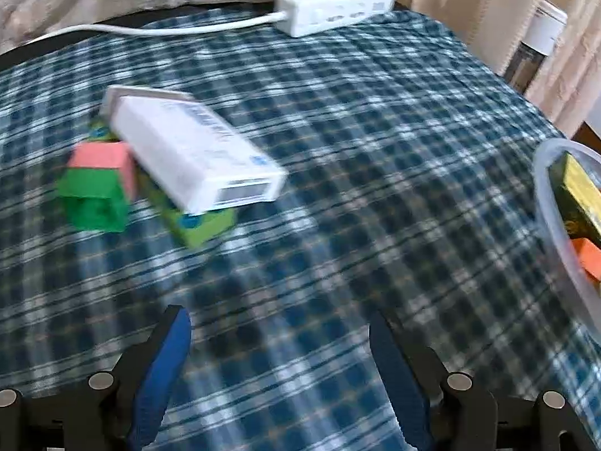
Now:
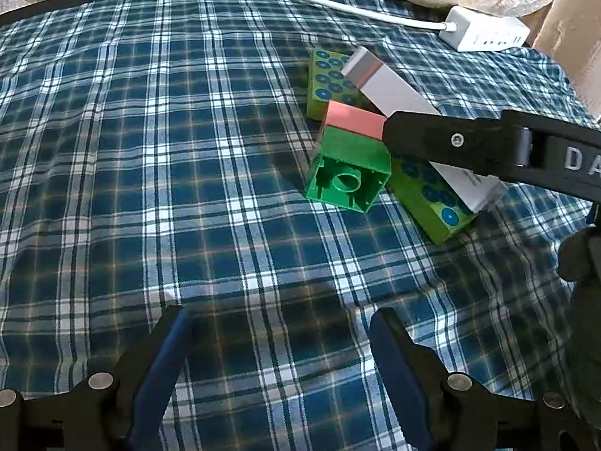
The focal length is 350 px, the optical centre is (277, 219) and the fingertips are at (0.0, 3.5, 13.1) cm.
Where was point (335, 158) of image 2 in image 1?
[74, 195]
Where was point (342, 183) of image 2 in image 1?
[93, 212]
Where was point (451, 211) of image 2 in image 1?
[191, 215]
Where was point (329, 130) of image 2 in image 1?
[71, 172]
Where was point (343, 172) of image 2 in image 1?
[88, 204]
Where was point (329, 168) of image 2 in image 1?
[77, 203]
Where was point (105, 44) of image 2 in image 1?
out of view
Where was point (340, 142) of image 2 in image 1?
[80, 180]
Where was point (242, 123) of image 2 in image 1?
[45, 175]
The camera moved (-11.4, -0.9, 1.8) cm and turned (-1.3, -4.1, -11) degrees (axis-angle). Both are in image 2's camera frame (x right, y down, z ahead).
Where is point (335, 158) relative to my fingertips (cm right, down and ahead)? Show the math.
Same point in image 1: (74, 195)
Lens distortion: too large to triangulate
Estimated depth ≈ 14.0 cm
Right of the camera = (x − centre x) × depth ÷ focal length = (335 − 277) × 14.0 ÷ 350 = 2.3 cm
Down from the camera = (y − centre y) × depth ÷ focal length = (158 − 219) × 14.0 ÷ 350 = -2.4 cm
From the fingertips = (right, down, depth) − fingertips = (2.3, -2.4, 14.0) − (0.0, 3.5, 13.1) = (2.3, -5.9, 0.9) cm
Between the fingers? no
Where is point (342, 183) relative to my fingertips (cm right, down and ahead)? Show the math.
Same point in image 1: (93, 212)
Lens distortion: too large to triangulate
Estimated depth ≈ 15.4 cm
Right of the camera = (x − centre x) × depth ÷ focal length = (342 − 277) × 15.4 ÷ 350 = 2.9 cm
Down from the camera = (y − centre y) × depth ÷ focal length = (183 − 219) × 15.4 ÷ 350 = -1.6 cm
From the fingertips = (right, down, depth) − fingertips = (2.9, -1.6, 15.4) − (0.0, 3.5, 13.1) = (2.9, -5.1, 2.3) cm
Between the fingers? no
